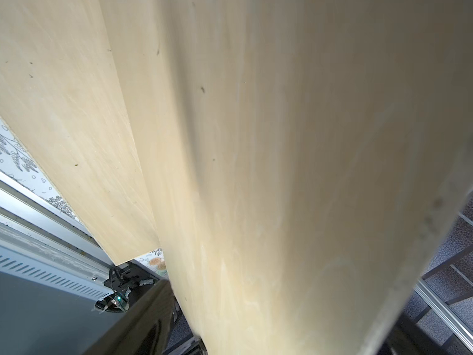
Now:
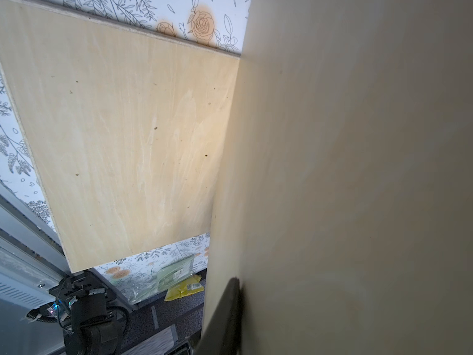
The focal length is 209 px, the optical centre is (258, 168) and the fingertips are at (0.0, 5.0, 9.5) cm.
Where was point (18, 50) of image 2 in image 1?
out of view
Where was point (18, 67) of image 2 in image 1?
out of view
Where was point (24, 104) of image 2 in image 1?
out of view
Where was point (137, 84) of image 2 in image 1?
[91, 53]
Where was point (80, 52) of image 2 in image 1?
[19, 28]
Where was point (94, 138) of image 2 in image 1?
[75, 123]
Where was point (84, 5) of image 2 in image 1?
out of view
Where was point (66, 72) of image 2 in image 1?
[16, 55]
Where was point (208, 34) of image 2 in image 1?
out of view
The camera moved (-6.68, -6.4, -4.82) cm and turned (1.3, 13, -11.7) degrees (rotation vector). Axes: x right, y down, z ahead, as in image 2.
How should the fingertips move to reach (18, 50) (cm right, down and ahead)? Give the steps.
Same point in image 1: out of view, so can't triangulate
Depth by eye ≈ 17.4 cm
Right of the camera ≈ -20.1 cm
Down from the camera ≈ -9.2 cm
Offset = (right, down, depth) - fingertips = (-20.1, -9.2, 17.4) - (0.0, 5.0, 9.5) = (-20.1, -14.2, 7.9) cm
Between the fingers? no
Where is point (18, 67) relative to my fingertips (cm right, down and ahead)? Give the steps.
Same point in image 1: out of view, so can't triangulate
Depth by eye ≈ 18.1 cm
Right of the camera ≈ -20.9 cm
Down from the camera ≈ -8.2 cm
Offset = (right, down, depth) - fingertips = (-20.9, -8.2, 18.1) - (0.0, 5.0, 9.5) = (-20.9, -13.2, 8.6) cm
Between the fingers? no
